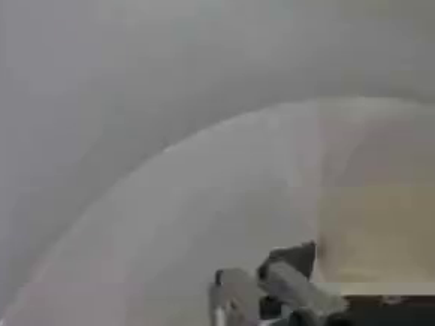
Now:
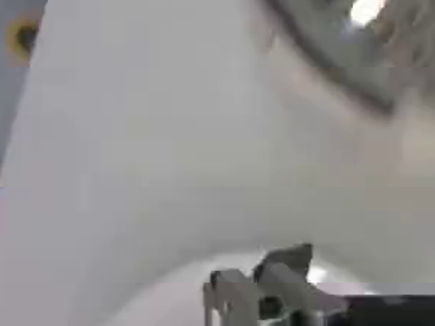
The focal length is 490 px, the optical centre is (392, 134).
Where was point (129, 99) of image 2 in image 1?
out of view
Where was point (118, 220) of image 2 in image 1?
[96, 53]
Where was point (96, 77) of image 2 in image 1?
out of view
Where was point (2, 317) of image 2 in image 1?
out of view
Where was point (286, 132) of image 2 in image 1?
out of view
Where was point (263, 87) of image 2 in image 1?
out of view
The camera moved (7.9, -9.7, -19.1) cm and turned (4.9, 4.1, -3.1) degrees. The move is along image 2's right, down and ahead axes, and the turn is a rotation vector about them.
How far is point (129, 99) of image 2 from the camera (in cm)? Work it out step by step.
In image 1: out of view, so can't triangulate
Estimated depth ~ 41.4 cm
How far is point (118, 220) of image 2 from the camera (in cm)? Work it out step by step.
In image 1: (96, 53)
Lens distortion: small
With the camera's turn undone = (96, 53) rotated by (-4.9, -4.1, 3.1) degrees = (54, 75)
Parallax in y = 75 - 220 = -145 px
Pixels from centre = 75 - 134 = -59 px
Depth = (focal length * move down - pixels from centre * move ahead) / parallax = (490 * (-9.7) - (-59) * (-19.1)) / (-145) = (-4753 - 1126.9) / (-145) = -5879.9 / (-145) = 40.6 cm
